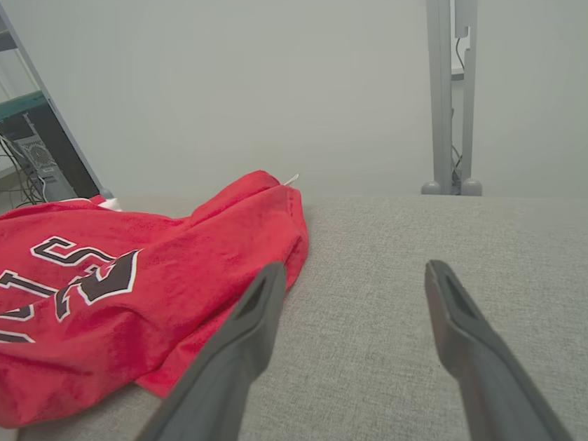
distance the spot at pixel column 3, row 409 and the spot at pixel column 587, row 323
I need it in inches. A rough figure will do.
About 13 inches

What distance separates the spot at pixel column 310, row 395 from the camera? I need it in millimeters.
About 187 millimeters

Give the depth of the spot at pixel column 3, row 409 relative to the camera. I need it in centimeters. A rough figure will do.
About 20 centimeters

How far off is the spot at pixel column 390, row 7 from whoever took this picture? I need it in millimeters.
About 555 millimeters

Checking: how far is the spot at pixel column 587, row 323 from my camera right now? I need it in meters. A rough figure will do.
About 0.17 meters

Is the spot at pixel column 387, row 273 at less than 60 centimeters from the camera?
Yep

